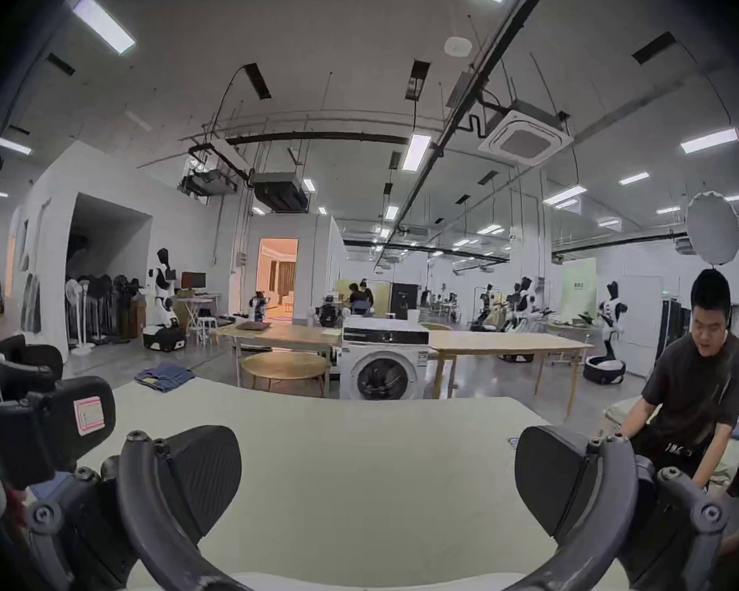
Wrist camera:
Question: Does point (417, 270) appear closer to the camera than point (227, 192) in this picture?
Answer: No.

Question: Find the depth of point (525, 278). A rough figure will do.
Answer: 13 feet.

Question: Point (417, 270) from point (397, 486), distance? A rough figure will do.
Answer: 26 feet.

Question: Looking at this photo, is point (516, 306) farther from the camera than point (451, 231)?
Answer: No.

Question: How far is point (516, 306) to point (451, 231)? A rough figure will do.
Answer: 16 feet.

